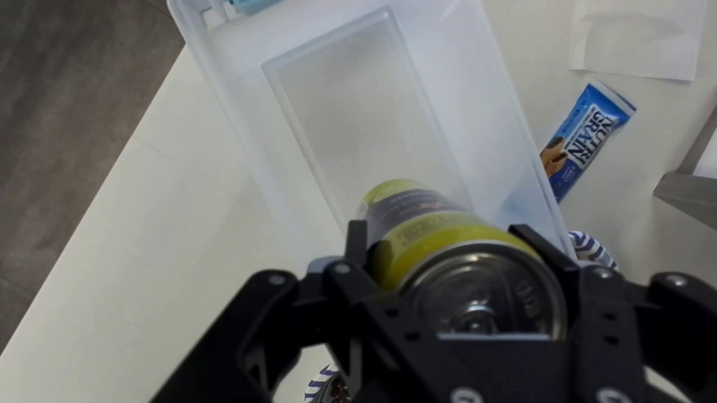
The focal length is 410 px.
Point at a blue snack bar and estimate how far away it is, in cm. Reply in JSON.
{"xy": [601, 112], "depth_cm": 36.2}
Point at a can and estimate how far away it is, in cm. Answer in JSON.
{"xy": [471, 276], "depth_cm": 12.9}
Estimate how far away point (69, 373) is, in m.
0.39
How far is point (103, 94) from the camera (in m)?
1.16
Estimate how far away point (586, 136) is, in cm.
36.3
